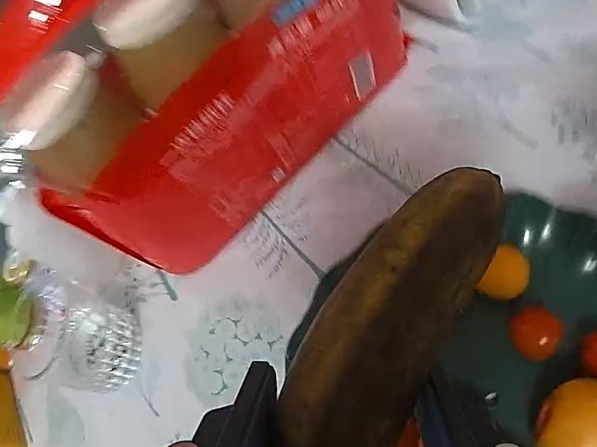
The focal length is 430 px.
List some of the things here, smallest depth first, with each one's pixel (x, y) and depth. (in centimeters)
- bottle with white cap: [69, 124], 16.6 cm
- red cherry tomato: [536, 333], 21.0 cm
- yellow orange round fruit: [507, 276], 22.6 cm
- clear glass cup: [78, 336], 27.4 cm

